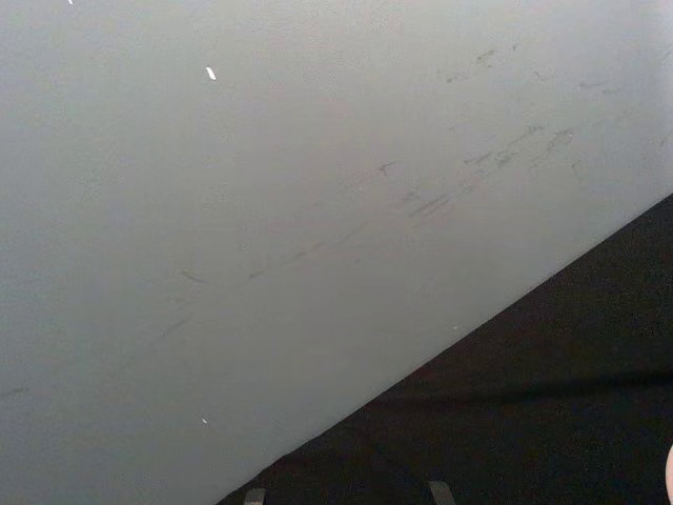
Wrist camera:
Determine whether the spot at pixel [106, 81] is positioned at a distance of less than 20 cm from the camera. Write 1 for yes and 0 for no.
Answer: 0
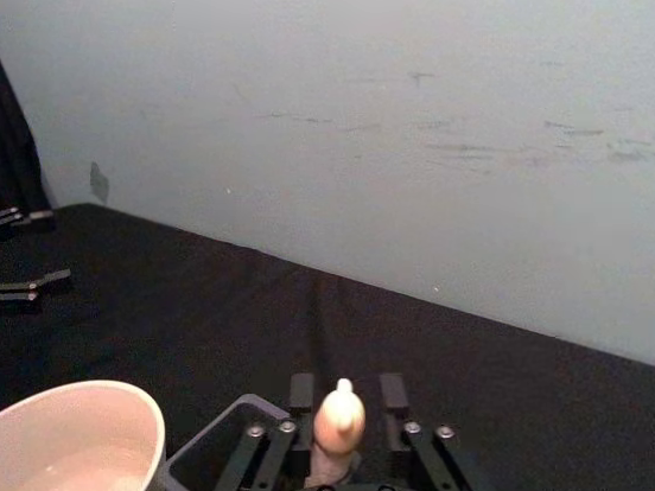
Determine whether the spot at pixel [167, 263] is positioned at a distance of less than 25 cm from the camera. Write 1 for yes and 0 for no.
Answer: 0
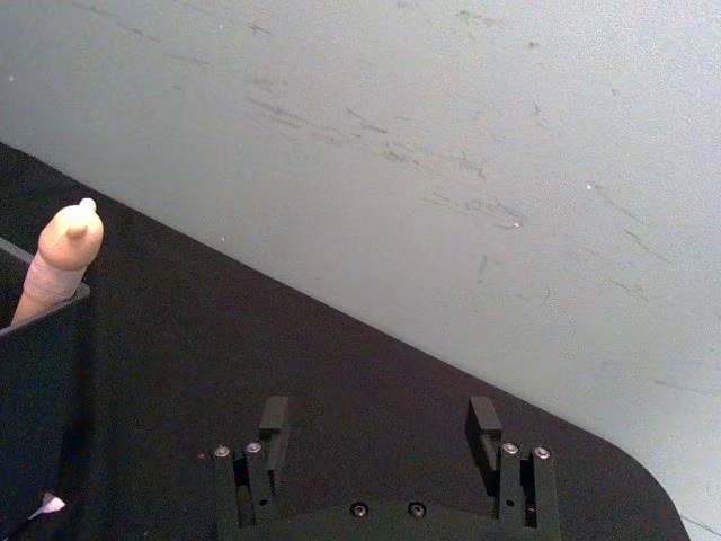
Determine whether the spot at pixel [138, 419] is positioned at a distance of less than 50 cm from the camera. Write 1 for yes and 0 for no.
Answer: 1
